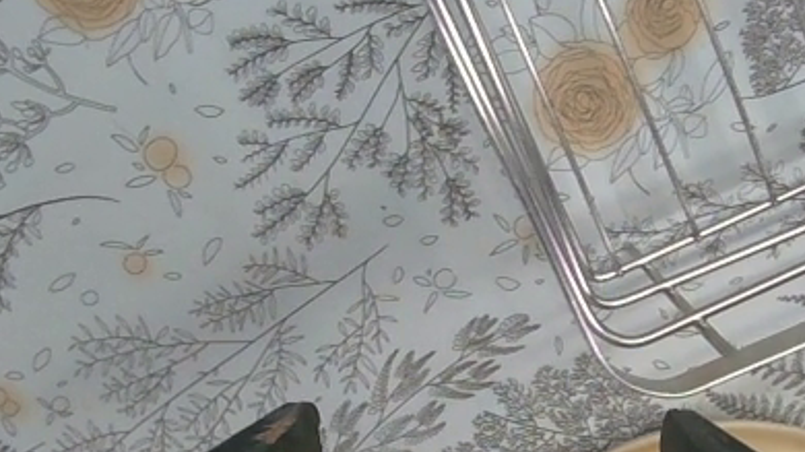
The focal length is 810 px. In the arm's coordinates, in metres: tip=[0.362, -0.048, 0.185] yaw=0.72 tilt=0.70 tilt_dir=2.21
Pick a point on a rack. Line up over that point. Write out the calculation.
Rack: at (719, 366)
Spot straight below the gripper: (464, 296)
Offset right in the image ≈ 0.101 m
Offset up in the image ≈ -0.029 m
Image right, in the arm's axes = (cos(yaw), sin(yaw)) = (cos(0.72), sin(0.72)) = (0.752, 0.659)
Image up, in the arm's axes = (-sin(yaw), cos(yaw)) = (-0.659, 0.752)
Move = offset right · image right + offset up · image up = 0.101 · (0.752, 0.659) + (-0.029) · (-0.659, 0.752) = (0.095, 0.045) m
New position = tip + move = (0.362, -0.048) + (0.095, 0.045) = (0.457, -0.003) m
Length of the move = √(0.095² + 0.045²) = 0.105 m
Lined up before the move (within 0.02 m)? 0.105 ≥ 0.02, so no
